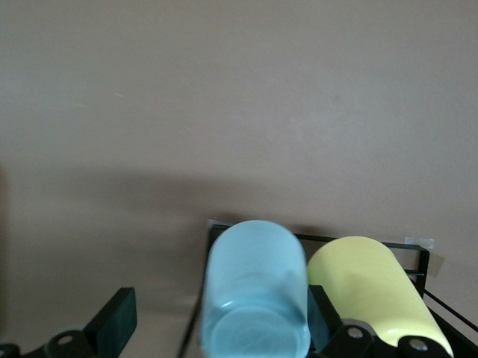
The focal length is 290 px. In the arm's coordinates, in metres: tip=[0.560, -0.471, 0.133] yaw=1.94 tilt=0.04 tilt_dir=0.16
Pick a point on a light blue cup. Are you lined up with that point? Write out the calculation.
Light blue cup: pixel (255, 297)
Going straight down, the gripper lands at: (223, 291)
Gap right in the image ≈ 0.018 m
Gap up in the image ≈ 0.003 m
Image right, in the arm's axes = (cos(yaw), sin(yaw)) = (cos(1.94), sin(1.94)) = (-0.361, 0.933)
Image up, in the arm's axes = (-sin(yaw), cos(yaw)) = (-0.933, -0.361)
Move = gap right × image right + gap up × image up = 0.018 × (-0.361, 0.933) + 0.003 × (-0.933, -0.361) = (-0.009, 0.016) m
Goal = tip + move = (0.560, -0.471) + (-0.009, 0.016) = (0.551, -0.455) m
Distance to move = √((-0.009)² + 0.016²) = 0.018 m
Lined up (within 0.02 m)? 0.018 < 0.02, so yes
